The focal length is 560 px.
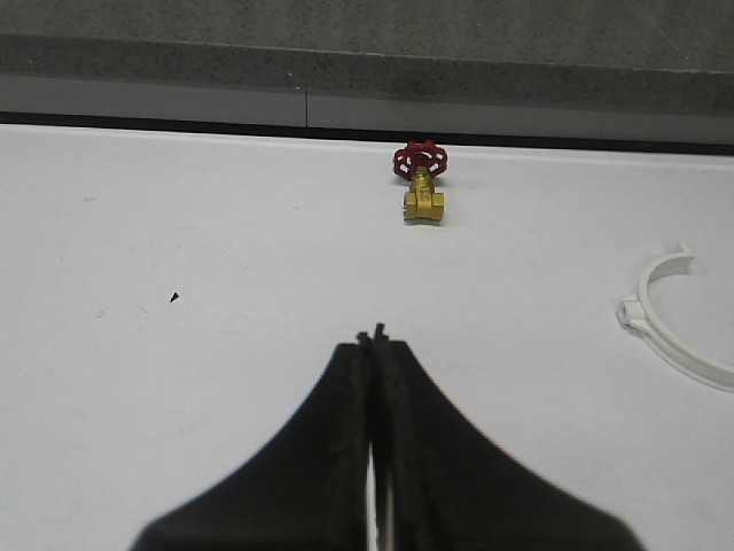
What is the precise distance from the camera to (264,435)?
0.352 m

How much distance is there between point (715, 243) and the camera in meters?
0.508

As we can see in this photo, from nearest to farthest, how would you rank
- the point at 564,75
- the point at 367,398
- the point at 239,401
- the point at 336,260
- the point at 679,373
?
the point at 367,398
the point at 239,401
the point at 679,373
the point at 336,260
the point at 564,75

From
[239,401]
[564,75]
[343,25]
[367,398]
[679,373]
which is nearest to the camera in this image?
[367,398]

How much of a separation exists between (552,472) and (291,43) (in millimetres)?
433

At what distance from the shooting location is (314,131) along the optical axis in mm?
603

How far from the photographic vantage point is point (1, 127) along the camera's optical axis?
22.96 inches

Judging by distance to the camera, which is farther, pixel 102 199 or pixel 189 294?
pixel 102 199

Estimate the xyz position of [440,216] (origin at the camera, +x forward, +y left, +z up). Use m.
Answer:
(0.503, -0.065, 0.030)

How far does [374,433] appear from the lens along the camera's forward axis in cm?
10.9

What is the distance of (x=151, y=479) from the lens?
0.329 m

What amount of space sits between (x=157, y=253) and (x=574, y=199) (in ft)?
1.258

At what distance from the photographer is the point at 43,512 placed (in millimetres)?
312

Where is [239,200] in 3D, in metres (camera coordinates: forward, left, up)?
(0.520, 0.119, 0.046)

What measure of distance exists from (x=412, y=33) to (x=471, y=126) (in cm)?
11.3

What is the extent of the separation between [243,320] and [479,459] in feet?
1.173

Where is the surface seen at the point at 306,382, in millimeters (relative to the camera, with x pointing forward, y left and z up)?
(382, 42, -90)

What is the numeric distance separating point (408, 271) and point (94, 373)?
0.792ft

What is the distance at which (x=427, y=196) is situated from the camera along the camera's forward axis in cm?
50.0

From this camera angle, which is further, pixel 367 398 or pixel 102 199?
pixel 102 199

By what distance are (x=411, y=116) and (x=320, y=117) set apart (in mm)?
95

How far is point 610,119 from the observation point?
1.918ft

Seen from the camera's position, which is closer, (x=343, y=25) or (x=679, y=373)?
(x=679, y=373)
